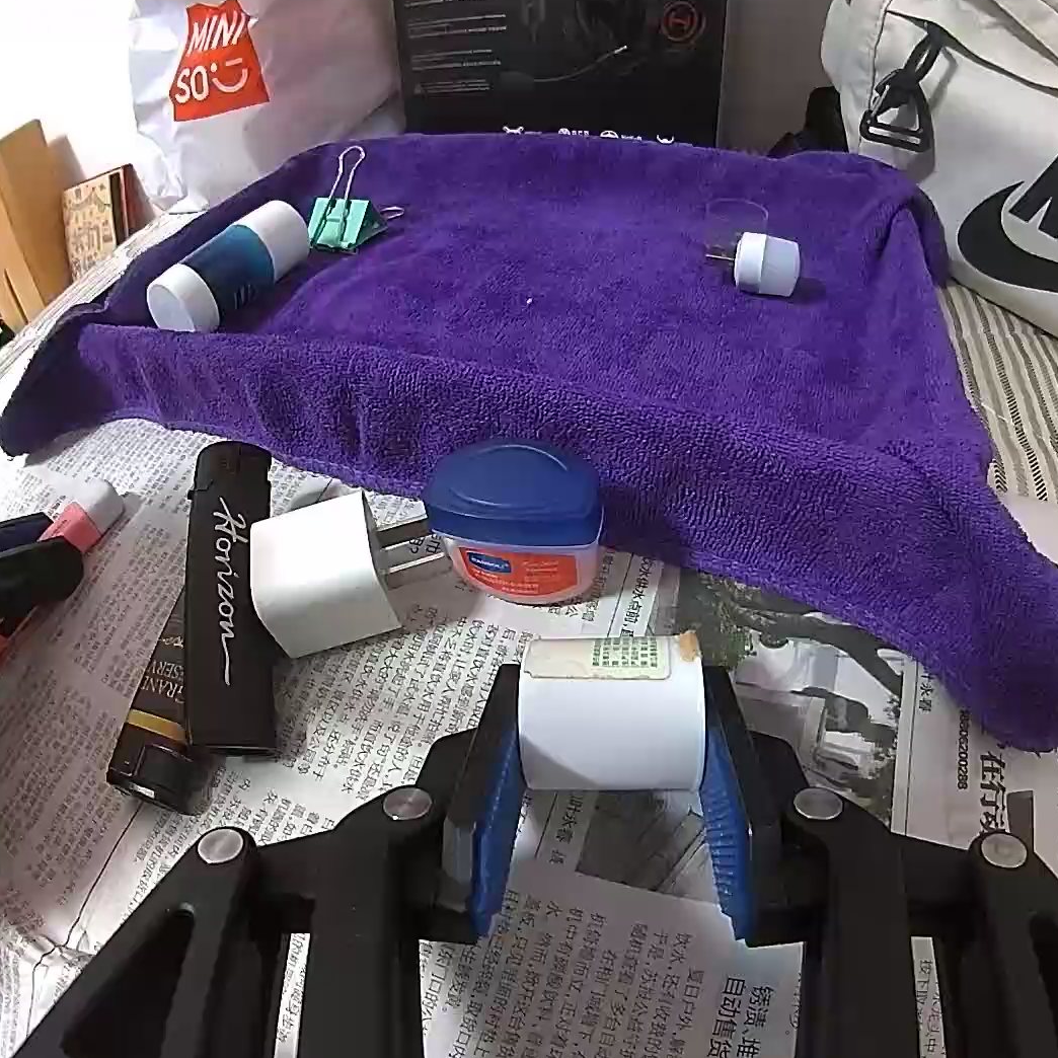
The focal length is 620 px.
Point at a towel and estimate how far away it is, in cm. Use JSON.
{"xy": [599, 325], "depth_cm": 20.6}
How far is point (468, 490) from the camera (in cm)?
11.9
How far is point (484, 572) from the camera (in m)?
0.130
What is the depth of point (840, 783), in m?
0.113
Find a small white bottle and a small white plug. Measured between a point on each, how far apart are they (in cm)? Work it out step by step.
Small white bottle: at (612, 730), depth ≈ 9.9 cm
Small white plug: at (767, 262), depth ≈ 20.8 cm
Offset across the image ≈ 14.1 cm
Depth offset = 20.8 - 9.9 = 10.9 cm
Distance = √(offset across the image² + depth offset²) = √(14.1² + 10.9²) = 17.8 cm
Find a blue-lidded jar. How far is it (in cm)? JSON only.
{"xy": [519, 518], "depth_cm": 11.5}
